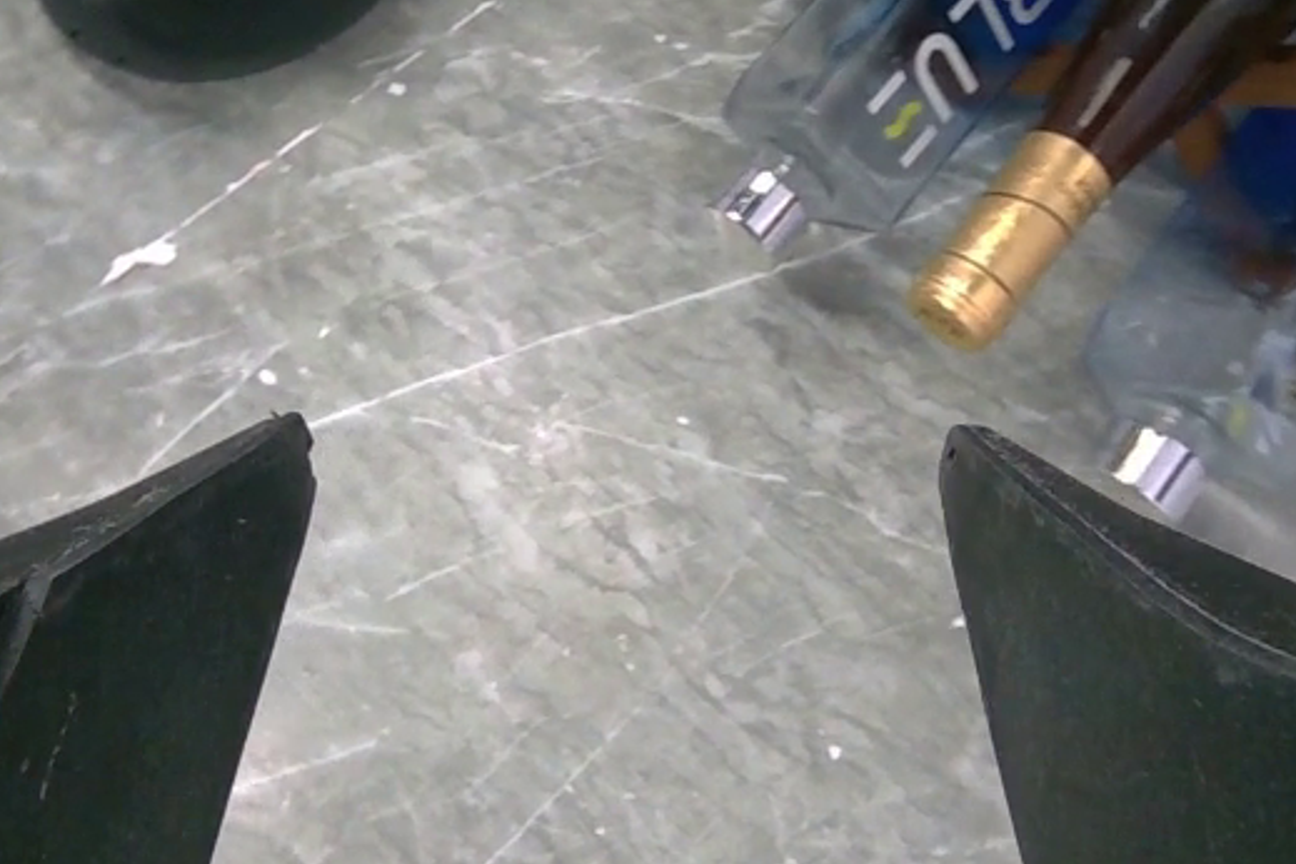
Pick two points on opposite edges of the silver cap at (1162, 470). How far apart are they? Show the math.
True size ≈ 3.0 cm
Edge pixels: (1116, 437), (1197, 496)
Apparent size = sqrt((1197 - 1116)^2 + (496 - 437)^2) = 100 px
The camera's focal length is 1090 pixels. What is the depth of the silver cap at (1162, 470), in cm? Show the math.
Depth = focal length * true size / apparent size = 1090 * 3.0 / 100 = 32.7 cm
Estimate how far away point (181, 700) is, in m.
0.11
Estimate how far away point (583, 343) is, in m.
0.45
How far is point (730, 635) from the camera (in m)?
0.40
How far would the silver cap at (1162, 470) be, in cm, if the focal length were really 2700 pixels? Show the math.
Depth = focal length * true size / apparent size = 2700 * 3.0 / 100 = 81.0 cm
